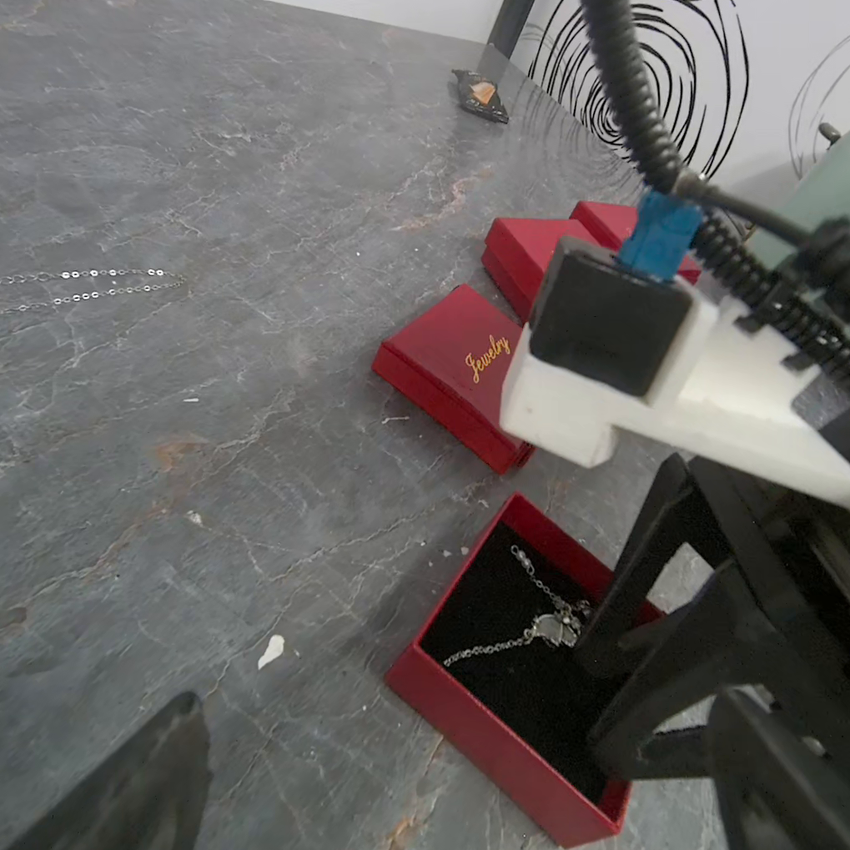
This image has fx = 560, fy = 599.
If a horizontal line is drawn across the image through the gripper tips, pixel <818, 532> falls above it.
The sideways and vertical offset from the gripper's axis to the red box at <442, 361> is 1 centimetre left and 3 centimetres down.
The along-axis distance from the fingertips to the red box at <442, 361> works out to 20 centimetres.
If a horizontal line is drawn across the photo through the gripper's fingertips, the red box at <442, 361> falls above it.
